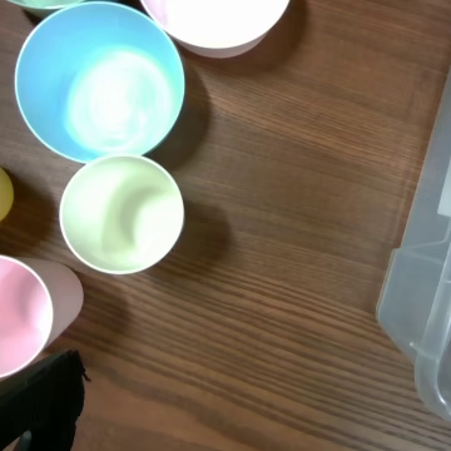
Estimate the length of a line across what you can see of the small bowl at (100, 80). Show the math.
Physical span ≈ 12.0 cm
Opposite edges: (15, 92), (181, 69)
Apparent span = sqrt((181 - 15)^2 + (92 - 69)^2) = 168 px
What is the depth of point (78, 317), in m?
0.334
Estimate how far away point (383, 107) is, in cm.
35.9
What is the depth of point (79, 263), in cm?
33.4
